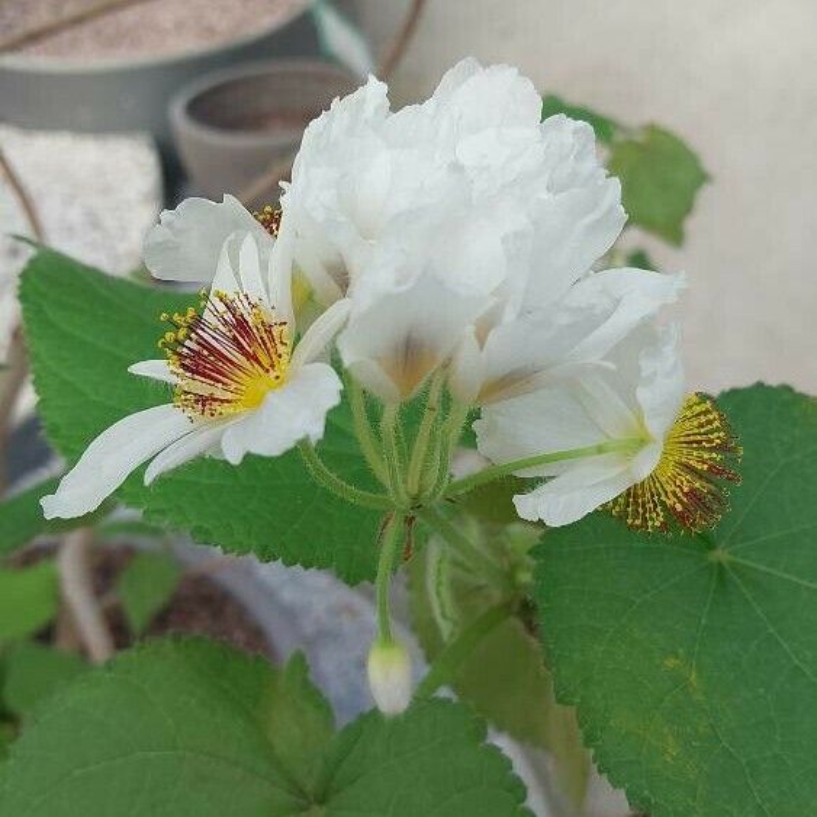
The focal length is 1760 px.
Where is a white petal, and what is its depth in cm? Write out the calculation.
Pixel: (572, 330)
Opposite edges: (482, 386), (679, 276)
Span in the image = √((679 − 482)² + (386 − 276)²) = 226 px
True span ≈ 3.7 cm
Depth = focal length × true span / span in the image = 1760 × 3.7 / 226 = 28.8 cm
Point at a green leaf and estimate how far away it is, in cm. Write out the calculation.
Pixel: (200, 489)
Opposite edges: (21, 295), (372, 576)
Span in the image = √((372 − 21)² + (576 − 295)²) = 450 px
True span ≈ 9.2 cm
Depth = focal length × true span / span in the image = 1760 × 9.2 / 450 = 36.0 cm
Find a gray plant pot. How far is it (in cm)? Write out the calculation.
Pixel: (250, 119)
Opposite edges: (182, 160), (340, 67)
Span in the image = √((340 − 182)² + (160 − 67)²) = 183 px
True span ≈ 11.7 cm
Depth = focal length × true span / span in the image = 1760 × 11.7 / 183 = 112.5 cm
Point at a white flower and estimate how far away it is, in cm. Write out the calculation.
Pixel: (219, 383)
Opposite edges: (48, 517), (347, 302)
Span in the image = √((347 − 48)² + (517 − 302)²) = 368 px
True span ≈ 6.2 cm
Depth = focal length × true span / span in the image = 1760 × 6.2 / 368 = 29.7 cm
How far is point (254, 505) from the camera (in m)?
0.34
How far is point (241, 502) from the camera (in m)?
0.34
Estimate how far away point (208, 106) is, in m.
1.12
